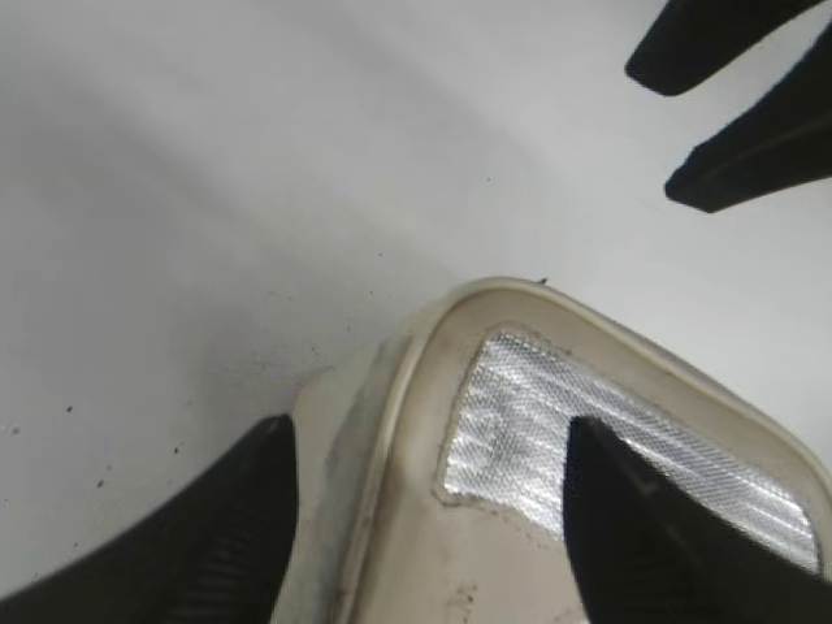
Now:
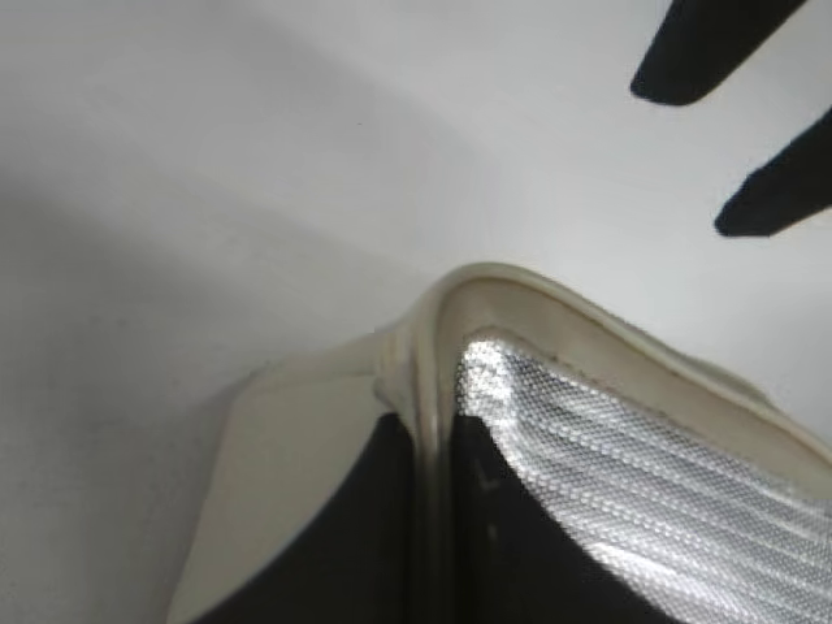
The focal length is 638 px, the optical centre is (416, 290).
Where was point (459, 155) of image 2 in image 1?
[606, 230]
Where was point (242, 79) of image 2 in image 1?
[446, 135]
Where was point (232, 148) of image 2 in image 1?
[427, 187]
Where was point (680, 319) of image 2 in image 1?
[778, 420]
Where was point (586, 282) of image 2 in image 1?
[697, 365]
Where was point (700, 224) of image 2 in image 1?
[814, 339]
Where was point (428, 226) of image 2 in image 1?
[568, 283]
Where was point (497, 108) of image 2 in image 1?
[647, 198]
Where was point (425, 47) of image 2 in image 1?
[596, 136]
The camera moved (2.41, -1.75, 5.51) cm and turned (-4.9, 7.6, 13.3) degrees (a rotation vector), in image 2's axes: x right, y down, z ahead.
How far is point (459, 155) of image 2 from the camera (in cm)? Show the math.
Match in image 1: (606, 230)
Lens distortion: small
With the camera's turn undone = (606, 230) rotated by (4.9, -7.6, -13.3) degrees = (495, 145)
Disparity in x = 495 - 459 = 36 px
Pixels from centre = 495 - 416 = 79 px
Depth = (focal length · move right - pixels from centre · move ahead) / disparity = (638 · 2.41 - 79 · 5.51) / 36 = (1537.58 - 435.29) / 36 = 1102.29 / 36 = 30.6 cm
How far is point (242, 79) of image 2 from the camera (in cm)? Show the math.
Match in image 1: (446, 135)
Lens distortion: small
With the camera's turn undone = (446, 135) rotated by (4.9, -7.6, -13.3) degrees = (317, 82)
Disparity in x = 317 - 242 = 75 px
Pixels from centre = 317 - 416 = -99 px
Depth = (focal length · move right - pixels from centre · move ahead) / disparity = (638 · 2.41 - (-99) · 5.51) / 75 = (1537.58 - (-545.49)) / 75 = 2083.07 / 75 = 27.8 cm
